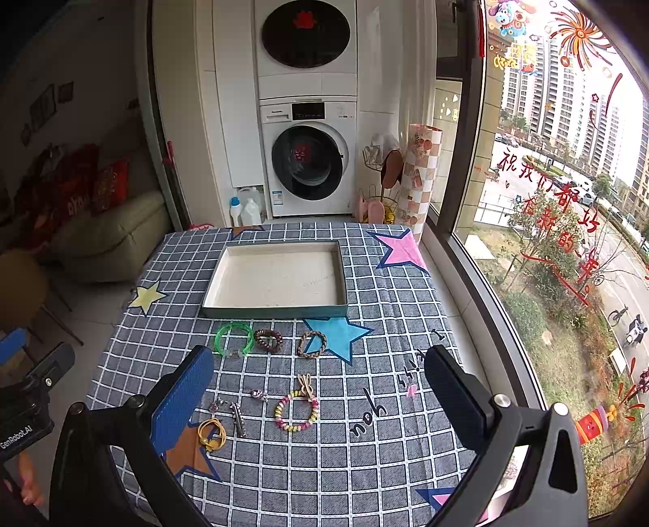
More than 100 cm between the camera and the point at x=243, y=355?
no
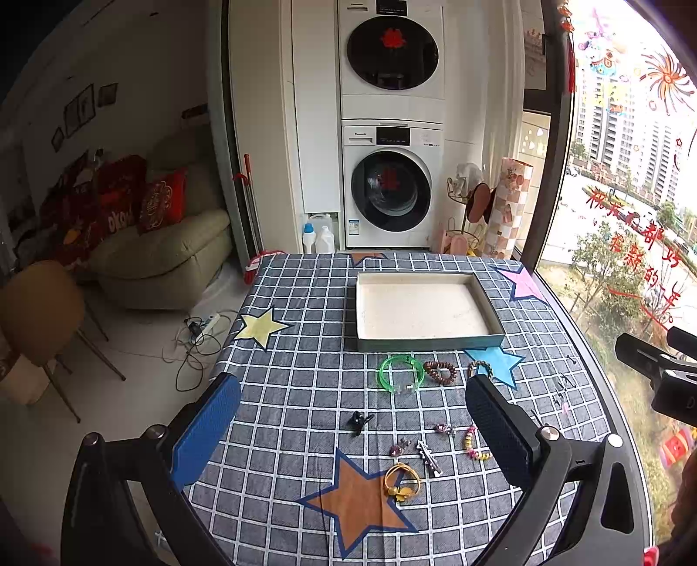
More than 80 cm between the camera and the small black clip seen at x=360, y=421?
no
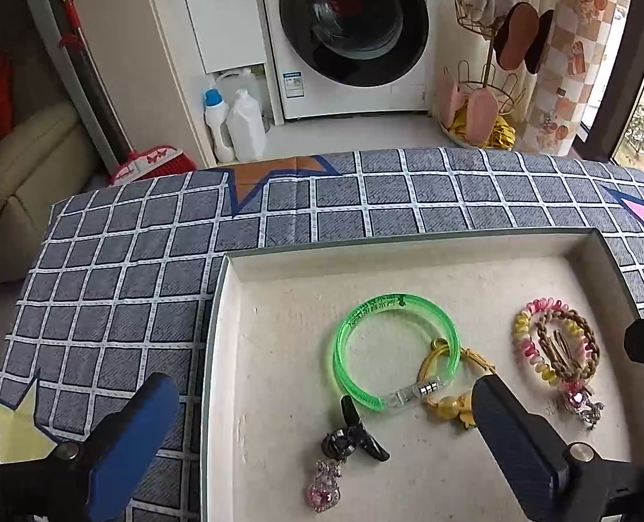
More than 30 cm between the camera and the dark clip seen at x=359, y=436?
no
